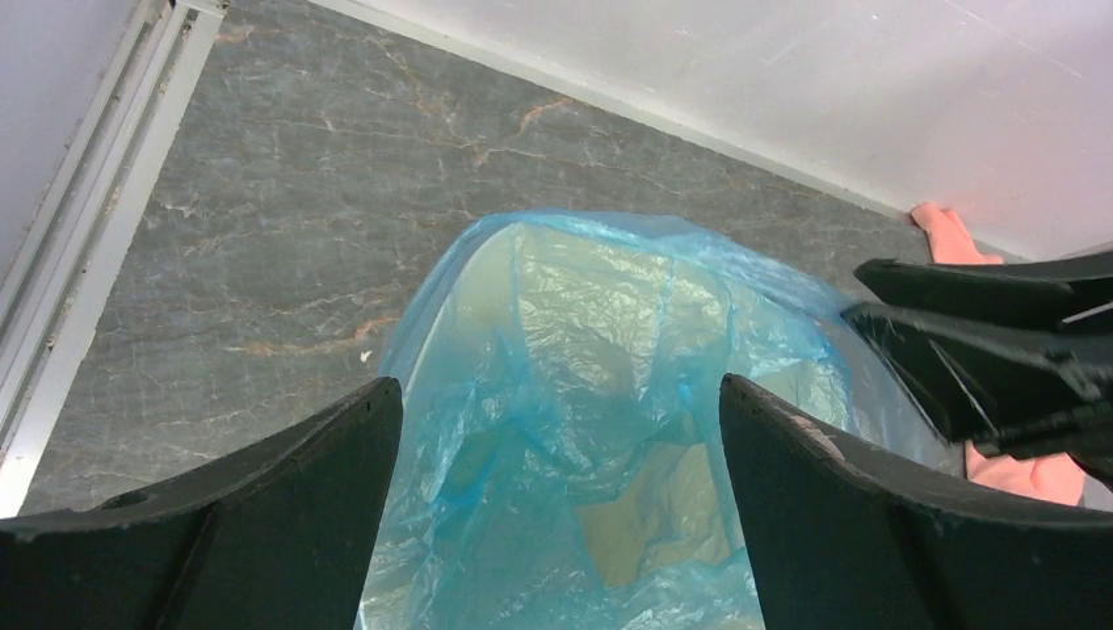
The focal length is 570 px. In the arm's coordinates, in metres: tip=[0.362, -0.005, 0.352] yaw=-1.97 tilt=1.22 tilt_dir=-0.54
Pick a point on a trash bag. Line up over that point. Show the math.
Trash bag: at (582, 322)
Where the gripper would land: (480, 430)
Gap right in the image ~ 0.043 m
Gap up in the image ~ 0.049 m
Image right, in the arm's axes = (cos(yaw), sin(yaw)) = (cos(-1.97), sin(-1.97)) = (-0.389, -0.921)
Image up, in the arm's axes = (-sin(yaw), cos(yaw)) = (0.921, -0.389)
Move = gap right * image right + gap up * image up = 0.043 * (-0.389, -0.921) + 0.049 * (0.921, -0.389) = (0.028, -0.059) m
Goal = tip + move = (0.362, -0.005) + (0.028, -0.059) = (0.390, -0.064) m
Length of the move = sqrt(0.028**2 + (-0.059)**2) = 0.065 m
Lined up to begin with (within 0.02 m)? 0.065 >= 0.02, so no
